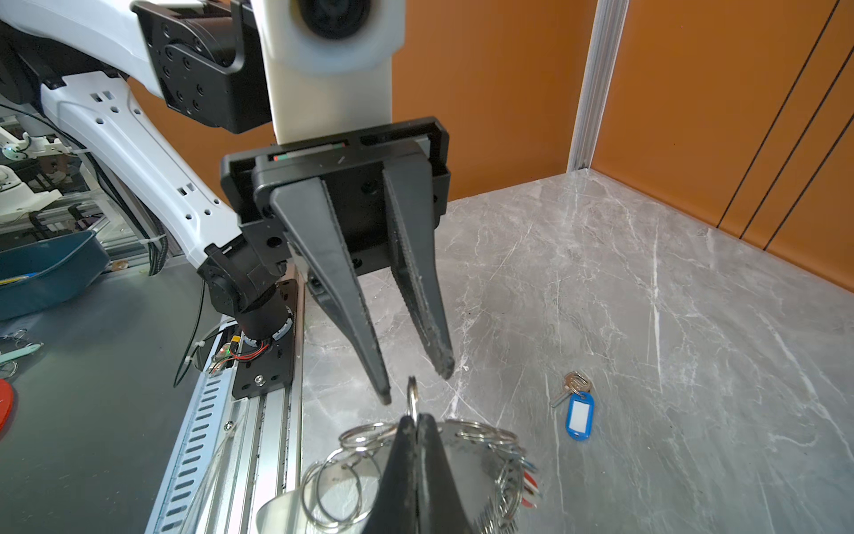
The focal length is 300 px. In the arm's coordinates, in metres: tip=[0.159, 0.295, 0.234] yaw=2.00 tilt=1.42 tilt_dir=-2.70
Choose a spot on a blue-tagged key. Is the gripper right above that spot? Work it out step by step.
Blue-tagged key: pixel (577, 414)
Going straight down, the gripper lands: below the image
Error right in the image ≈ 0.148 m
Error up in the image ≈ 0.113 m
Image right, in the arm's axes = (cos(yaw), sin(yaw)) = (cos(2.00), sin(2.00)) = (-0.416, 0.909)
Image up, in the arm's axes = (-sin(yaw), cos(yaw)) = (-0.909, -0.416)
Move = error right · image right + error up · image up = 0.148 · (-0.416, 0.909) + 0.113 · (-0.909, -0.416) = (-0.164, 0.088) m
Target = tip + move = (0.159, 0.295) + (-0.164, 0.088) = (-0.005, 0.383) m
Length of the move = √((-0.164)² + 0.088²) = 0.186 m
Lined up (within 0.02 m)? 0.186 ≥ 0.02, so no
